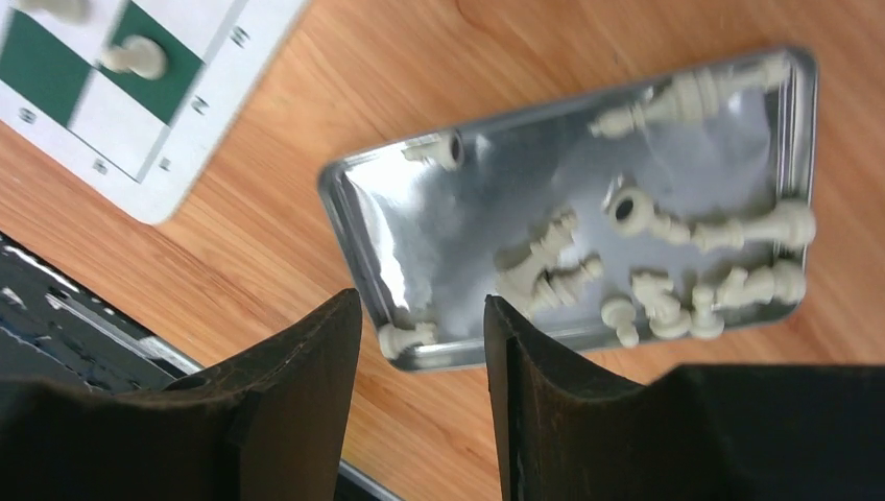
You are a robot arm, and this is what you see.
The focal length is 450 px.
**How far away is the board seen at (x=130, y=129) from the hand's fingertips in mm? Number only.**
165

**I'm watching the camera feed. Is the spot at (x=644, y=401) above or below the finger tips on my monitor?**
below

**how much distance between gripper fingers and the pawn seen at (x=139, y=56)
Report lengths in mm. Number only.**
156

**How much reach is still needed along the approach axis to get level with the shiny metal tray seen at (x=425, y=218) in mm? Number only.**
61

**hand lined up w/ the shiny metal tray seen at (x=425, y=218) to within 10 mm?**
no

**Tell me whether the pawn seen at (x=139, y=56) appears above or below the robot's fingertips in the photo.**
above

